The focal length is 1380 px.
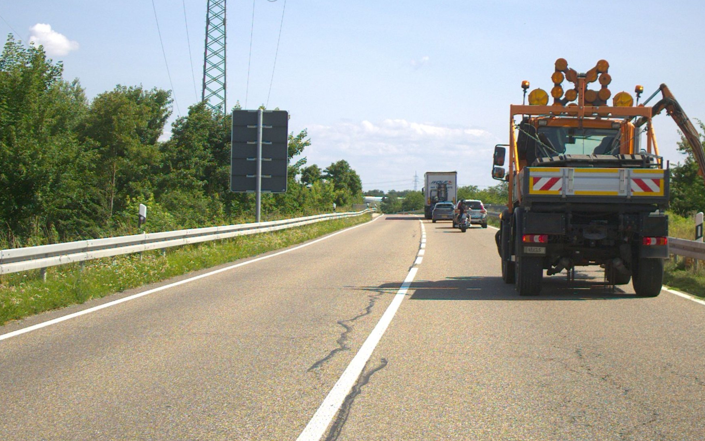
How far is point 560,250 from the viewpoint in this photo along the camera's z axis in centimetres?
2071

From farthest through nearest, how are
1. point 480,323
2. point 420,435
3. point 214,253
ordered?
point 214,253, point 480,323, point 420,435

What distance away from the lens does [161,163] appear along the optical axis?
6101 cm

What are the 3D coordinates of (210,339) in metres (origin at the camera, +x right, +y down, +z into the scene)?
(-1.51, 1.25, 14.72)

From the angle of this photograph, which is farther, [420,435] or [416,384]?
[416,384]

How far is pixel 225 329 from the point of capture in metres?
15.5

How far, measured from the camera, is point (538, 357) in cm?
1335

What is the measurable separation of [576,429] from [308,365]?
3786 mm

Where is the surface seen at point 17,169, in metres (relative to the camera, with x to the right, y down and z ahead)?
(-9.49, -1.45, 39.05)

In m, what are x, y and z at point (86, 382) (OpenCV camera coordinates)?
(-2.17, 1.31, 11.27)

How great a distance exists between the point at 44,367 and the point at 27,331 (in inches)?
115

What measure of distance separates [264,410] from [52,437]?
1.70m

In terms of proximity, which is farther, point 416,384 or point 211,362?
point 211,362

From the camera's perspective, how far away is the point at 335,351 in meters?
13.7

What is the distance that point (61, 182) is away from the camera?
37.9 metres

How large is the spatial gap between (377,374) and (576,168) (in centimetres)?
944

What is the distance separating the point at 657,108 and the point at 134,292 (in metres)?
8.90

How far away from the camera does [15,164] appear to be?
38308mm

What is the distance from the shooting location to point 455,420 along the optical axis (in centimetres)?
954

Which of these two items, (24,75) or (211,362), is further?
(24,75)

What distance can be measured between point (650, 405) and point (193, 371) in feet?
13.0

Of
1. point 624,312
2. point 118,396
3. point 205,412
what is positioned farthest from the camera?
point 624,312

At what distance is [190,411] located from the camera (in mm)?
9781
